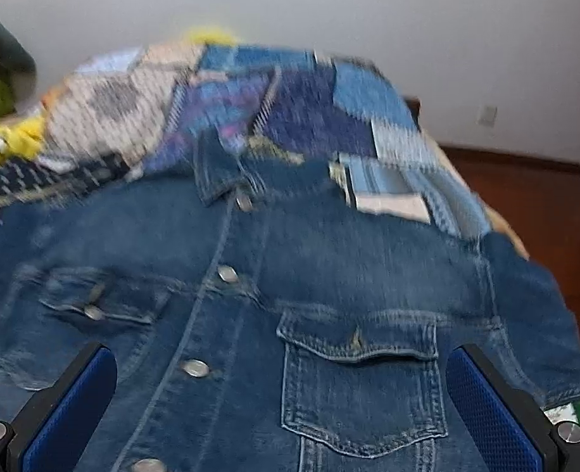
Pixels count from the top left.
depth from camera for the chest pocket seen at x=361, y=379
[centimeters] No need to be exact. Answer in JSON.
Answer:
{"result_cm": 28}
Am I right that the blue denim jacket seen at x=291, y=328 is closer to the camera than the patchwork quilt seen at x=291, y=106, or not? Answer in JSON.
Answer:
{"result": true}
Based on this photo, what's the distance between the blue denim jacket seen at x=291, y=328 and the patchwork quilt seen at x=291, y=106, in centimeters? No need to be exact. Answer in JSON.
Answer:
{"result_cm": 46}
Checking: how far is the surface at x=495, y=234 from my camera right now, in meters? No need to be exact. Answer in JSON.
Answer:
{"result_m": 0.39}
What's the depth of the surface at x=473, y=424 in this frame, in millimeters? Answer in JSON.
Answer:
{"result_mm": 88}
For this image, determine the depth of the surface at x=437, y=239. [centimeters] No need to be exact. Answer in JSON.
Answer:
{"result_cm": 41}
